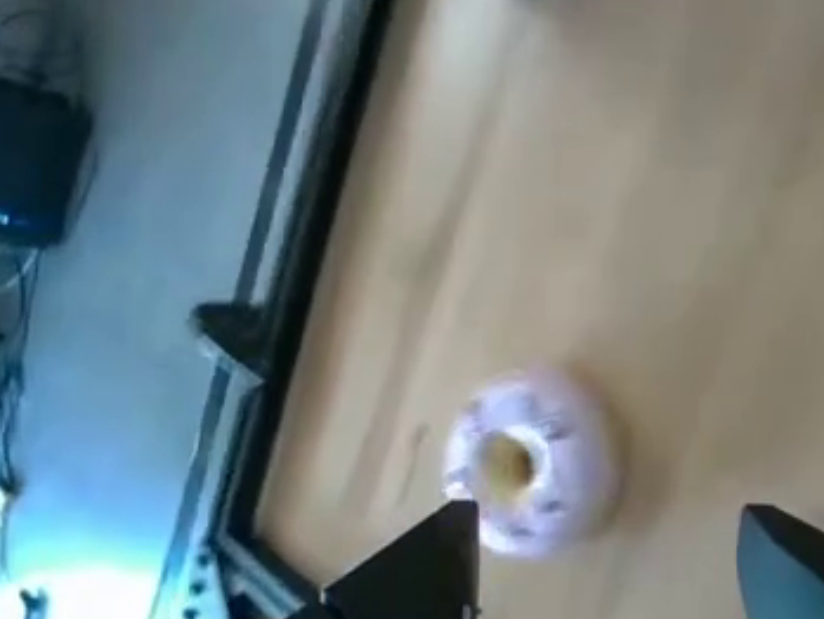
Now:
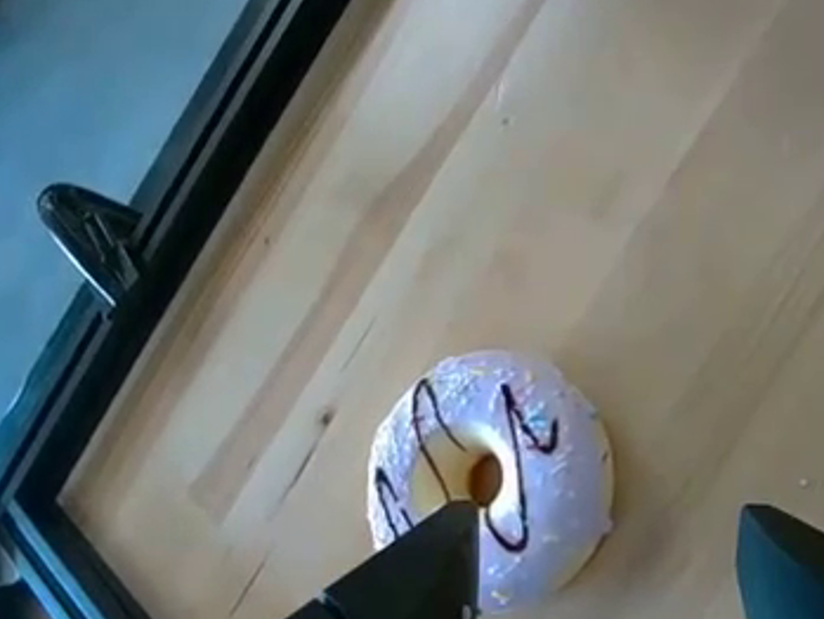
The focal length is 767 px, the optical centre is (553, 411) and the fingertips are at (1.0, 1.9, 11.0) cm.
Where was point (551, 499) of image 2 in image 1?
[573, 473]
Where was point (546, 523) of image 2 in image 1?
[572, 490]
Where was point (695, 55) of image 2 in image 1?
[627, 79]
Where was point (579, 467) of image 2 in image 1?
[590, 446]
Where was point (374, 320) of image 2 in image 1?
[435, 357]
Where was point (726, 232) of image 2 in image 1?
[668, 240]
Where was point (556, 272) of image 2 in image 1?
[555, 297]
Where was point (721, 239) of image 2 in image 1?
[665, 247]
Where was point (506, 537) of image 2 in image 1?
[543, 503]
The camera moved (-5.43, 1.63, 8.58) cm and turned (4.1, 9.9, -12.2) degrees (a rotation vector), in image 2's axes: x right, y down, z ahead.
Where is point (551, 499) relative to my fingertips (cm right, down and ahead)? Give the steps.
Same point in image 1: (573, 473)
Lens distortion: small
With the camera's turn undone = (573, 473) rotated by (-4.1, -9.9, 12.2) degrees = (420, 518)
Shift in x = 420 - 551 = -131 px
Pixels from centre = 420 - 553 = -133 px
Depth = (focal length * move right - pixels from centre * move ahead) / shift = (767 * (-5.43) - (-133) * 8.58) / (-131) = (-4164.81 - (-1141.14)) / (-131) = -3023.67 / (-131) = 23.1 cm
Right of the camera = (x - centre x) * depth / focal length = (551 - 553) * 23.1 / 767 = -0.1 cm
Down from the camera = (y - centre y) * depth / focal length = (499 - 411) * 23.1 / 767 = 2.7 cm
From the fingertips = (right, down, depth) - fingertips = (-0.1, 2.7, 23.1) - (1.0, 1.9, 11.0) = (-1.1, 0.8, 12.1) cm
Between the fingers? no
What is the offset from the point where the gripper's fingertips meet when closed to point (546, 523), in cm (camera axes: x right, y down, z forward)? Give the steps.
Same point in image 1: (572, 490)
Lens distortion: small
With the camera's turn undone = (572, 490) rotated by (-4.1, -9.9, 12.2) degrees = (416, 535)
Shift in x = 416 - 546 = -130 px
Pixels from centre = 416 - 553 = -137 px
Depth = (focal length * move right - pixels from centre * move ahead) / shift = (767 * (-5.43) - (-137) * 8.58) / (-130) = (-4164.81 - (-1175.46)) / (-130) = -2989.35 / (-130) = 23.0 cm
Right of the camera = (x - centre x) * depth / focal length = (546 - 553) * 23.0 / 767 = -0.2 cm
Down from the camera = (y - centre y) * depth / focal length = (523 - 411) * 23.0 / 767 = 3.4 cm
From the fingertips = (right, down, depth) - fingertips = (-0.2, 3.4, 23.0) - (1.0, 1.9, 11.0) = (-1.2, 1.5, 12.0) cm
Between the fingers? no
